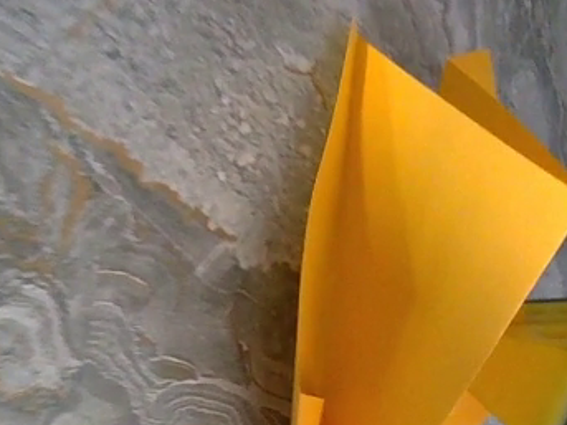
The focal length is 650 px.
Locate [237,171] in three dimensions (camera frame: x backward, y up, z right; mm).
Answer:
(-163, 10, -12)

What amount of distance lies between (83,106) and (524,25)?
0.199 m

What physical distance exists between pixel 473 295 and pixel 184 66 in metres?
0.081

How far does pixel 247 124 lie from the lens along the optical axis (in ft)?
0.535

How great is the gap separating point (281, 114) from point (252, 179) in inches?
0.75

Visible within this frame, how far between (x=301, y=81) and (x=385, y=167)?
0.108 ft

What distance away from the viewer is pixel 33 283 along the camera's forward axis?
0.126 meters

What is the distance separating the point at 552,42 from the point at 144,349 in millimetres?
226

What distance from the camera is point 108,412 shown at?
14.5 cm

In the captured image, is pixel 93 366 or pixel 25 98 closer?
pixel 25 98

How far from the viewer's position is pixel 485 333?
14.2 centimetres

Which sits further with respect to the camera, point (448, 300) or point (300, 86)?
point (300, 86)

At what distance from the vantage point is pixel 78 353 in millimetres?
136

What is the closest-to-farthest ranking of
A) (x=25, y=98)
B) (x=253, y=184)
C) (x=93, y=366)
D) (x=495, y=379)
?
(x=25, y=98) < (x=93, y=366) < (x=253, y=184) < (x=495, y=379)

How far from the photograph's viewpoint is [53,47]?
121 mm

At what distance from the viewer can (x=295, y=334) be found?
0.631 ft

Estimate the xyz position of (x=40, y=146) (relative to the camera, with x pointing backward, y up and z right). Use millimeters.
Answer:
(-122, 13, -47)

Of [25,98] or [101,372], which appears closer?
[25,98]

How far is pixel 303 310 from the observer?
0.593ft

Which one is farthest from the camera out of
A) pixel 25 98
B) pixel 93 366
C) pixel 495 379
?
pixel 495 379

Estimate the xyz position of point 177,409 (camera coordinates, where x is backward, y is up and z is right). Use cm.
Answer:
(-16.1, -5.0, -2.7)

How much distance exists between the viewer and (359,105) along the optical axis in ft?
0.580
